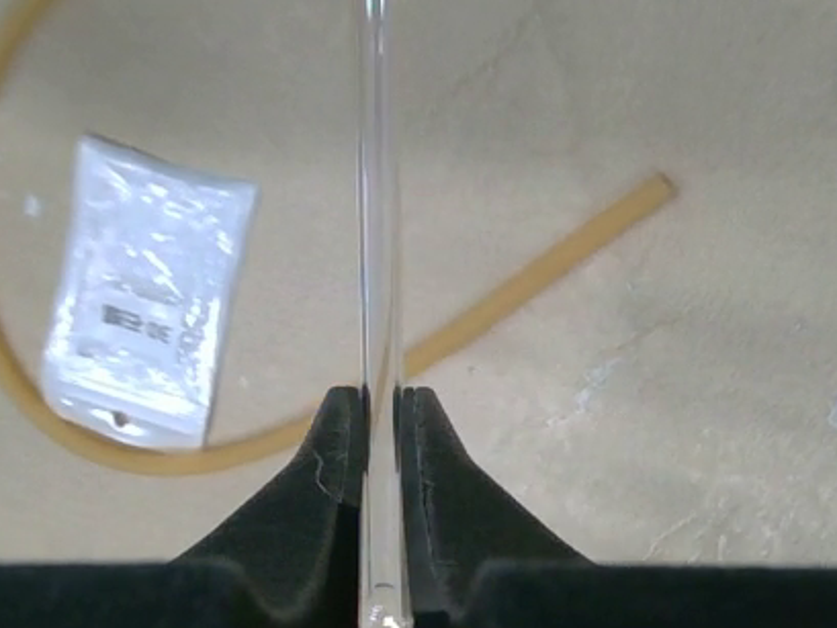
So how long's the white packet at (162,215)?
3.7 in end to end.

